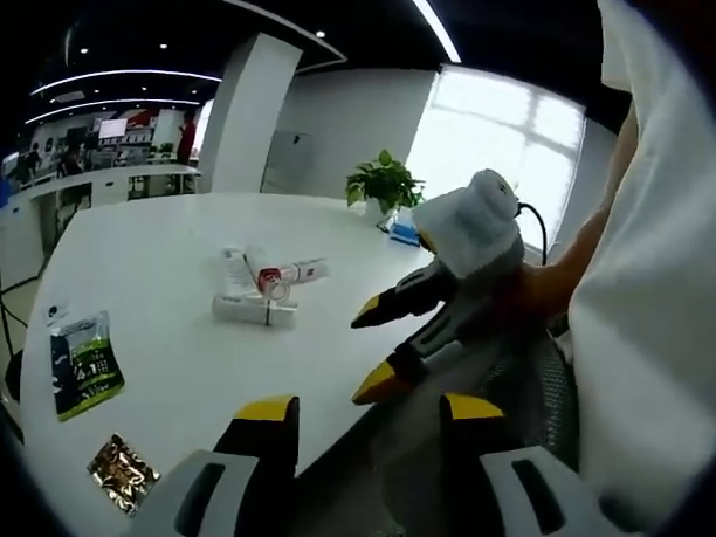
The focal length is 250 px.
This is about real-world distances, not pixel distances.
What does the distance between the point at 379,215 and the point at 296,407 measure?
1.143 metres

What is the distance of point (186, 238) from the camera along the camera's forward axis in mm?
506

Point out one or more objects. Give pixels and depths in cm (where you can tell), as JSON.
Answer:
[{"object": "potted plant", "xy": [384, 181], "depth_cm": 111.3}, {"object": "gold foil packet", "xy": [123, 470]}, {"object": "green packet", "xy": [85, 363]}, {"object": "white table", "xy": [179, 246], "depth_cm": 45.8}]

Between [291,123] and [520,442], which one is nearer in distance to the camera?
[520,442]

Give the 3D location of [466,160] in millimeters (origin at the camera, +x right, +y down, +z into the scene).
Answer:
(1089, -1117, 2188)

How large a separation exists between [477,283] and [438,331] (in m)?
0.046

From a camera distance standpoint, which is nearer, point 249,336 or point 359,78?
point 249,336

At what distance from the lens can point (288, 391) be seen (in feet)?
0.759

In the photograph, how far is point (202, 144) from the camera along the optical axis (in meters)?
2.353

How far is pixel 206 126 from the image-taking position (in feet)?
7.488

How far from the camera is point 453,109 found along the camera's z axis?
2.125 m

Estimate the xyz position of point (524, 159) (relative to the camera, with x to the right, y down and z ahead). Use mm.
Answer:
(1614, -1104, 1854)

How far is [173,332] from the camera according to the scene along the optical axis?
0.244 metres

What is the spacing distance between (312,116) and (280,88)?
80.1 centimetres

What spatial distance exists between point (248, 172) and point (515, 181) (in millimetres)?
2924

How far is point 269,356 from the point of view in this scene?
271mm

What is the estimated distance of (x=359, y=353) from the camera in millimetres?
321

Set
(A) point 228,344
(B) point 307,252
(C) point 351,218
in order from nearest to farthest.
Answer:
(A) point 228,344, (B) point 307,252, (C) point 351,218
